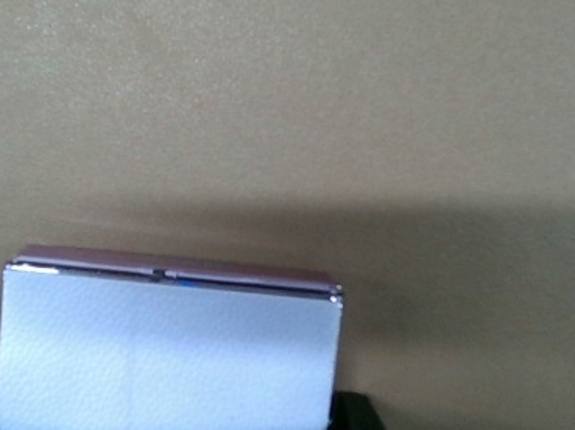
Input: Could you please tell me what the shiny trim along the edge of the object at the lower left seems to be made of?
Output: It seems to be made of polished metal or a metal-like shiny plastic.
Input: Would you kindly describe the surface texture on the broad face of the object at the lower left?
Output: It has a fine, pebbled texture that resembles leather grain.
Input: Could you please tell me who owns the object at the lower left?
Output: Sorry, the photo can't tell me that.
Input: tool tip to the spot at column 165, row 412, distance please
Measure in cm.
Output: 3.4
